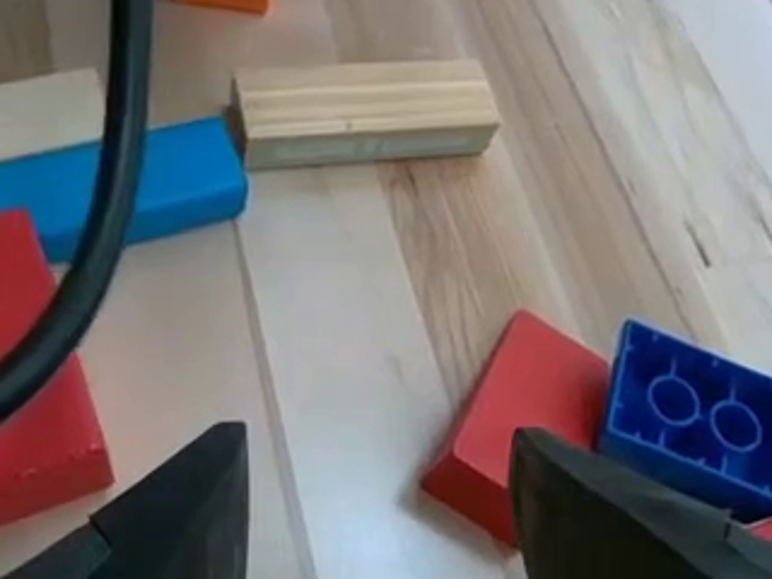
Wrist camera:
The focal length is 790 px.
**Question:** If a gradient fades the image to black at its bottom edge, which of the tan bar or the blue brick located at 708,420 would be dimmed more?
(a) the blue brick (b) the tan bar
**Answer:** a

**Question:** If this photo were mirrored horizontally, which would appear on the left, the blue brick located at 708,420 or the tan bar?
(a) the blue brick (b) the tan bar
**Answer:** a

**Question:** Reading the photo as a north-up map, which of the tan bar or the blue brick located at 708,420 would you reach first when walking in from its southern edge?
(a) the blue brick (b) the tan bar
**Answer:** a

**Question:** Starting at the tan bar in the picture, which direction, left or right, leads horizontally to the blue brick located at 708,420?
(a) left (b) right
**Answer:** b

